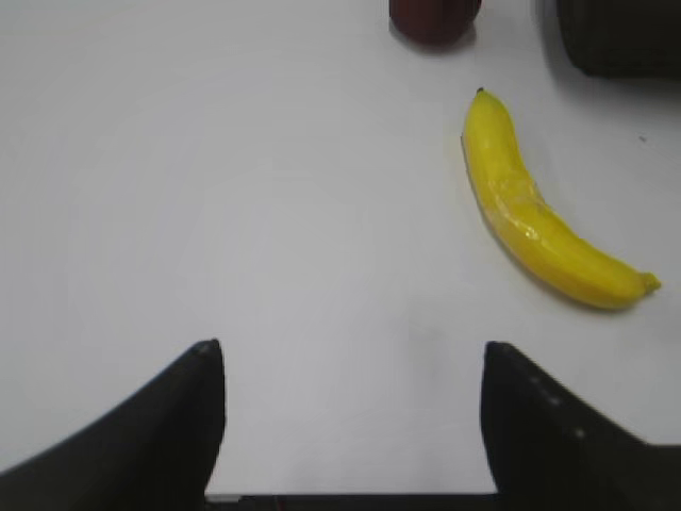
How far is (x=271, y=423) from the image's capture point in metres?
0.300

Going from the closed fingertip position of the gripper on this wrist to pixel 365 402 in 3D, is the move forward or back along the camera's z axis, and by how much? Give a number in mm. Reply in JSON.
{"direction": "forward", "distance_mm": 187}

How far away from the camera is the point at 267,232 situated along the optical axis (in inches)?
14.17

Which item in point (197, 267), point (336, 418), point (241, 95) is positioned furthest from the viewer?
point (241, 95)

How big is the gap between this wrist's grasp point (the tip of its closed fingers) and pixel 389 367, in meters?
0.205

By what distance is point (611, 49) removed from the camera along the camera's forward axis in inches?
15.92

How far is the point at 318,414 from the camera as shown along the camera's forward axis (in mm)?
304

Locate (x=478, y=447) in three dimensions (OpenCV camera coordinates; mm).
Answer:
(78, 118, 298)

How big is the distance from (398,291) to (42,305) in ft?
0.735

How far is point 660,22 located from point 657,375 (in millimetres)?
243

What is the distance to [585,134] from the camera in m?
0.412

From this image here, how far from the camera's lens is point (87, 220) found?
0.359 meters

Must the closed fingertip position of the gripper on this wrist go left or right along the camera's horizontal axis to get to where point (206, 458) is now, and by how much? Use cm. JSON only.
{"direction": "left", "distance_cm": 2.9}

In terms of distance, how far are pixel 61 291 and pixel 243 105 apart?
7.39 inches

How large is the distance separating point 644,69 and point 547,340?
24.3 cm

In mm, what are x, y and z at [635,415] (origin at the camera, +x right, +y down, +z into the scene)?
(173, 104, 309)

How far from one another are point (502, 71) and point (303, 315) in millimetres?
270

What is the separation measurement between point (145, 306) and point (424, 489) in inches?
7.79

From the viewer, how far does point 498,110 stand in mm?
375

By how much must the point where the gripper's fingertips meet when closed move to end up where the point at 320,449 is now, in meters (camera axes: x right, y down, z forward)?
(-0.013, 0.087, 0.174)

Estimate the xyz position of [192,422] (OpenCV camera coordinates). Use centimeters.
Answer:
(-2.8, 3.4, 9.8)

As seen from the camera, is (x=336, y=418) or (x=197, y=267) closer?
(x=336, y=418)

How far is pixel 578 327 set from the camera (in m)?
0.335

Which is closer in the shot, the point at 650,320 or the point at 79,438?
the point at 79,438

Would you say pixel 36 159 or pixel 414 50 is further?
pixel 414 50

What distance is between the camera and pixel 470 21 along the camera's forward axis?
1.434ft

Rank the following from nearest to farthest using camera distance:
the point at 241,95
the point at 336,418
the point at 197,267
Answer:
the point at 336,418 < the point at 197,267 < the point at 241,95
